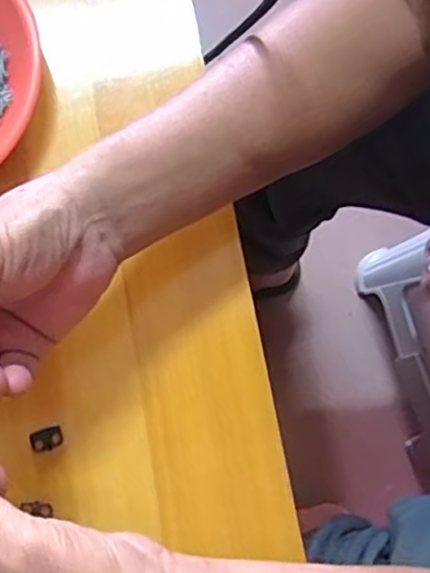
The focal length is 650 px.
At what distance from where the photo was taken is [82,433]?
1.226ft

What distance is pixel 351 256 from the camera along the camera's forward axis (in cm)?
90.9

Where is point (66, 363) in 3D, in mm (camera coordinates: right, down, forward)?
(-88, 46, 380)

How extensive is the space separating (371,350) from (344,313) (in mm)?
61

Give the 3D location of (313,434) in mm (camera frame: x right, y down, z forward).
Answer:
(129, 193, 869)

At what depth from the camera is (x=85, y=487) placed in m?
0.366

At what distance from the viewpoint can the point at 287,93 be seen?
348 mm

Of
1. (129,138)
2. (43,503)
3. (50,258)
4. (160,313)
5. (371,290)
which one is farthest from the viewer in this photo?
(371,290)

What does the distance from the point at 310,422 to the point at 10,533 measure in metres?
0.678

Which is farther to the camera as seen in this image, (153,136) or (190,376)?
(190,376)

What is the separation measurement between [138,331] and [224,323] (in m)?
0.052

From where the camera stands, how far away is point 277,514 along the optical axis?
1.208 ft

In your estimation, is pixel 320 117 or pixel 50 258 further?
pixel 320 117

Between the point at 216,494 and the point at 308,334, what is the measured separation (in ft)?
1.789

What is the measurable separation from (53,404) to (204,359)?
0.301 feet

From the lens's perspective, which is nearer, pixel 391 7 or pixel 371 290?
pixel 391 7

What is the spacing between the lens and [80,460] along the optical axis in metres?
0.369

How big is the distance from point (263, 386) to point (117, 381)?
0.086 m

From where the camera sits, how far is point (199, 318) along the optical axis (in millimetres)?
392

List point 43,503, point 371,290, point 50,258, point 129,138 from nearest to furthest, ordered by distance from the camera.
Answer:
1. point 50,258
2. point 129,138
3. point 43,503
4. point 371,290

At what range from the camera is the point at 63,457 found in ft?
1.209

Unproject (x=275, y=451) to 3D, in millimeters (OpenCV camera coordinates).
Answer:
(35, 95, 381)

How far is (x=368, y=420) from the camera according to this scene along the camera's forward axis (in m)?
0.878
